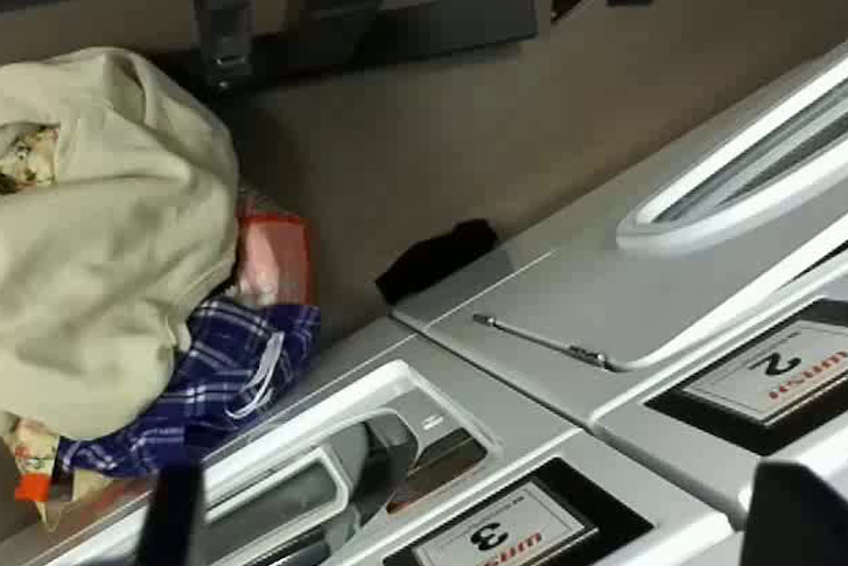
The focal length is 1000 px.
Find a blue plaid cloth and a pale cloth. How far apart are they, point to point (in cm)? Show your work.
Blue plaid cloth: pixel (250, 352), depth ≈ 124.2 cm
Pale cloth: pixel (55, 276), depth ≈ 113.1 cm
Gap across the image ≈ 23.1 cm
Depth gap = 124.2 - 113.1 = 11.1 cm
Straight-line distance = √(gap across the image² + depth gap²) = √(23.1² + 11.1²) = 25.6 cm
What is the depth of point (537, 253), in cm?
118.4
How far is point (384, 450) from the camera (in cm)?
108.7
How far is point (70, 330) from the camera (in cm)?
114.2
